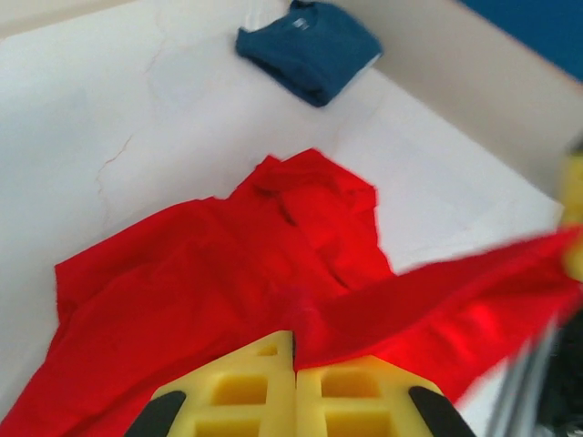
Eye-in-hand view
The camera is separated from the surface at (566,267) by 11.2 centimetres.
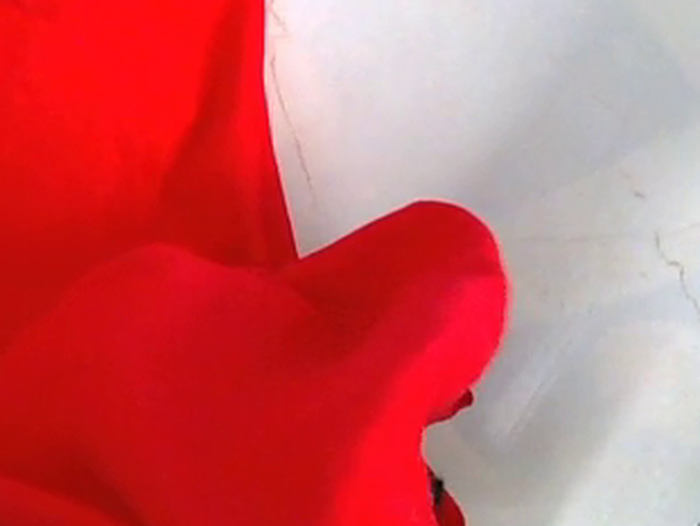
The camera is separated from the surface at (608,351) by 39.9 centimetres.
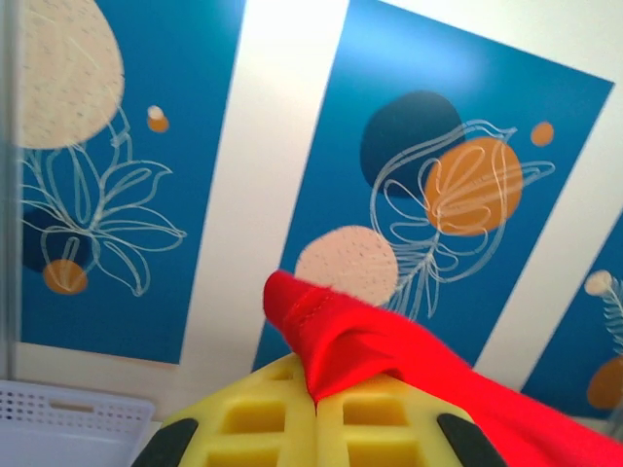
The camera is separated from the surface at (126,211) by 54.6 centimetres.
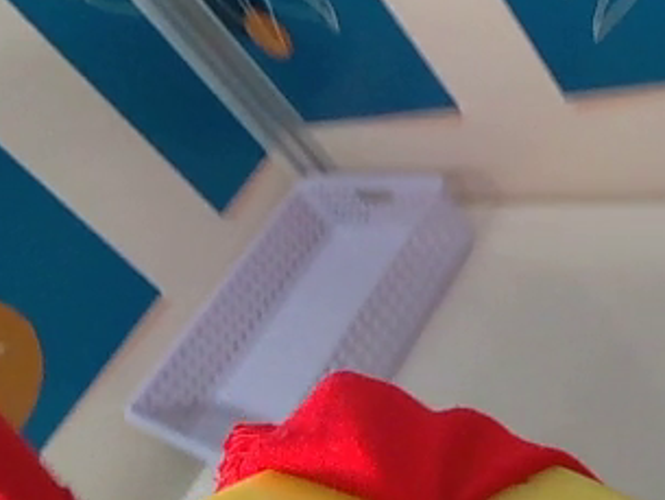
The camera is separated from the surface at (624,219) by 76.4 centimetres.
